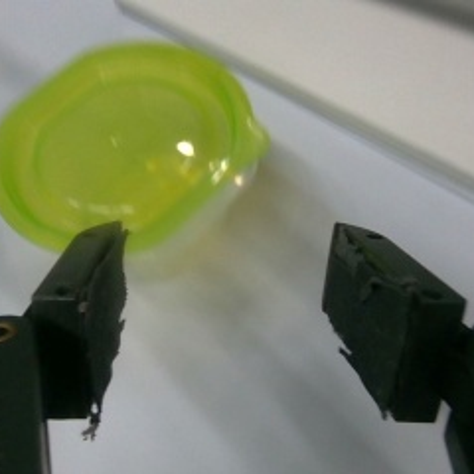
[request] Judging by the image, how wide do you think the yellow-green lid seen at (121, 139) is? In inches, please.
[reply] 4.0 in.
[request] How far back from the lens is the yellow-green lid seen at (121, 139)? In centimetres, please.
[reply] 17.1 cm.
